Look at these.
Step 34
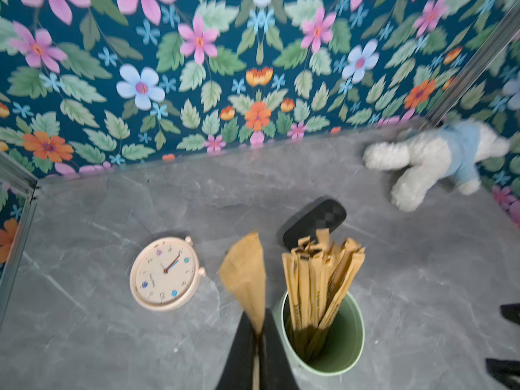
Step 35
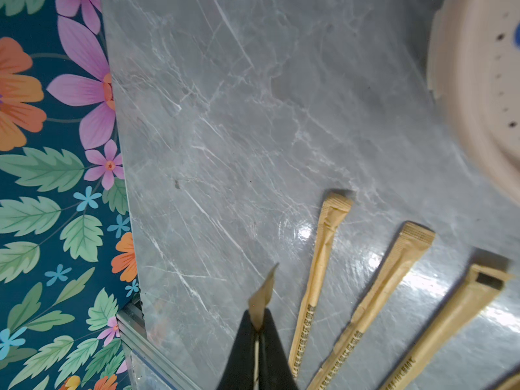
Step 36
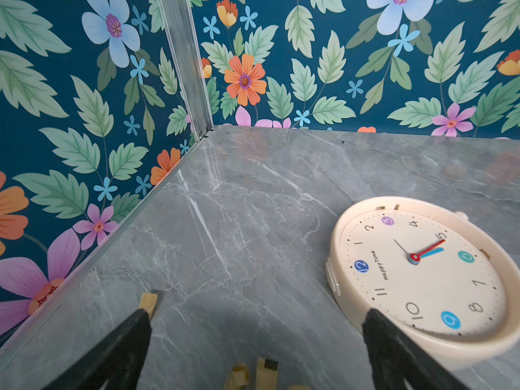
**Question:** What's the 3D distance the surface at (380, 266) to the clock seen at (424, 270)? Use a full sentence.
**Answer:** The actual distance between the surface at (380, 266) and the clock seen at (424, 270) is close to 32 mm.

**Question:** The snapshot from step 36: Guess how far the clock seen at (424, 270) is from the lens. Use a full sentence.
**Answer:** The camera's distance to the clock seen at (424, 270) comes out to 167 mm.

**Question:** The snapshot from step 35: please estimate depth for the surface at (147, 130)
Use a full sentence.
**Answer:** The image puts the surface at (147, 130) at a depth of 200 mm.

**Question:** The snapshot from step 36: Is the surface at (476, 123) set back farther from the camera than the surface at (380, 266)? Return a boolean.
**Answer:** True

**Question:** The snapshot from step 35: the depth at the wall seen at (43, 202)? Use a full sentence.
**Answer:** The distance from the camera to the wall seen at (43, 202) is 252 mm.

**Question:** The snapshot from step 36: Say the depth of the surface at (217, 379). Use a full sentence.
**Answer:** The camera sees the surface at (217, 379) at a depth of 152 mm.

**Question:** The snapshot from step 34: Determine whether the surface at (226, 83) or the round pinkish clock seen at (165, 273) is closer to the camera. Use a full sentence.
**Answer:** Between the surface at (226, 83) and the round pinkish clock seen at (165, 273), the lens is nearest to the round pinkish clock seen at (165, 273).

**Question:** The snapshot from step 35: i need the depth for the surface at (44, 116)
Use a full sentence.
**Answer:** Measured from the camera, the surface at (44, 116) is 229 mm away.

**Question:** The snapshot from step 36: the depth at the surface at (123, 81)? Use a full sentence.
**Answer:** Seen from the camera, the surface at (123, 81) lies at a depth of 322 mm.

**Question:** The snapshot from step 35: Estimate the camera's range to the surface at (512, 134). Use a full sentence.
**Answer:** The camera is separated from the surface at (512, 134) by 72 mm.

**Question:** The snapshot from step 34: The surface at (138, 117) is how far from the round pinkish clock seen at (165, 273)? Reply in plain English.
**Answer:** Straight-line distance, the round pinkish clock seen at (165, 273) to the surface at (138, 117): 329 mm.

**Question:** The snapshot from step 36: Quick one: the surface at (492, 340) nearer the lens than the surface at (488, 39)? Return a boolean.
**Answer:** True

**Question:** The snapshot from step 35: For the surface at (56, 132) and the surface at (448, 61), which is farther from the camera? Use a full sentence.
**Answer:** Of the surface at (56, 132) and the surface at (448, 61), the one with the larger depth is the surface at (56, 132).

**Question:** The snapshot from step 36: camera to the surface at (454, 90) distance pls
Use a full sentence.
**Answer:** The surface at (454, 90) lies at roughly 348 mm from the camera.

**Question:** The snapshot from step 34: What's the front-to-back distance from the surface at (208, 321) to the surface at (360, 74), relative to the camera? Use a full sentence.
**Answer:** The surface at (360, 74) is more remote from the camera than the surface at (208, 321) by 150 mm.

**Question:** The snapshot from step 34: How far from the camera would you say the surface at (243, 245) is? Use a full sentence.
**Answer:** The camera's distance to the surface at (243, 245) comes out to 82 mm.

